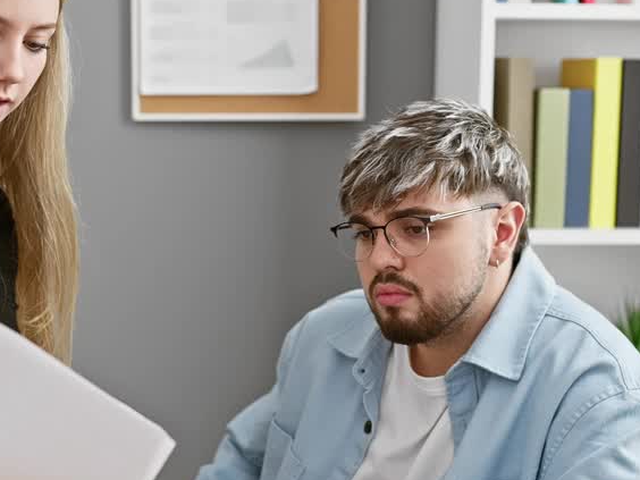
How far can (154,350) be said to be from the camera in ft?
8.52

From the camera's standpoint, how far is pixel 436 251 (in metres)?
1.51

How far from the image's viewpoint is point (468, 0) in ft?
7.83

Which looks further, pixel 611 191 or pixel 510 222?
pixel 611 191

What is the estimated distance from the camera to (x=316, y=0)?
2.54 metres

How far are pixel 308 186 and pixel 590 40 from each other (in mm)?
688

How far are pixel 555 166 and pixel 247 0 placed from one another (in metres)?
0.71

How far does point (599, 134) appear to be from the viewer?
2417mm

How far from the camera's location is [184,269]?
259 cm

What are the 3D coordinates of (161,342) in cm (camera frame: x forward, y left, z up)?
(260, 34, -22)

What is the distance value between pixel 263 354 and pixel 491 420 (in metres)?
1.22

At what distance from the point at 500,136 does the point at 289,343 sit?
1.45 feet

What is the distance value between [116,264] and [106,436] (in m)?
1.69

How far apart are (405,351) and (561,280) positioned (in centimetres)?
118

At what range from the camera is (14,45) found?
1188 mm

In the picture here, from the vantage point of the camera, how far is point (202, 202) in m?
2.58

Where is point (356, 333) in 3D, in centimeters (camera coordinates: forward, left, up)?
(167, -5, -13)

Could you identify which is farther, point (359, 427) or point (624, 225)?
point (624, 225)

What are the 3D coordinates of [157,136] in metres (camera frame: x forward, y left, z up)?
(2.55, 0.34, 0.22)

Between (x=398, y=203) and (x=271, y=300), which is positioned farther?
(x=271, y=300)

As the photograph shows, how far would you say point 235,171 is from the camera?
259 cm
